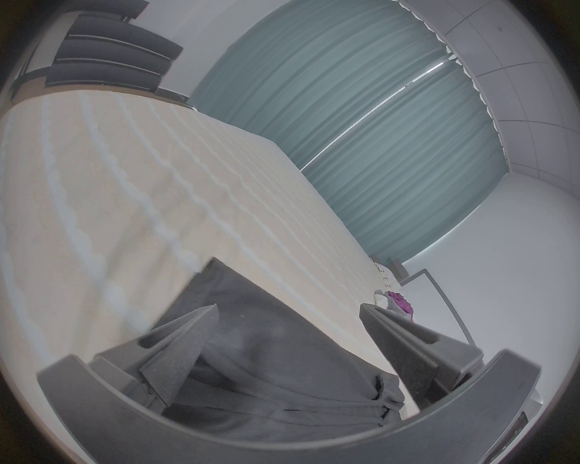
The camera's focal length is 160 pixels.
<question>Depth check: which is nearer the camera, the point at (234, 127) or the point at (370, 271)?</question>
<answer>the point at (234, 127)</answer>
<question>Would you say the point at (397, 361) or the point at (341, 105) is farther from the camera?</question>
<answer>the point at (341, 105)</answer>
<question>How far is the point at (295, 324) away from the point at (397, 361)? Report lengths in cm.</question>
<answer>about 16.0cm</answer>
<question>how far is it the point at (370, 271) to the point at (341, 105)
Report lengths in cm.</question>
<answer>about 148.1cm</answer>
<question>Quick one: the point at (295, 324) or the point at (374, 178), which is farther out from the camera?</question>
<answer>the point at (374, 178)</answer>
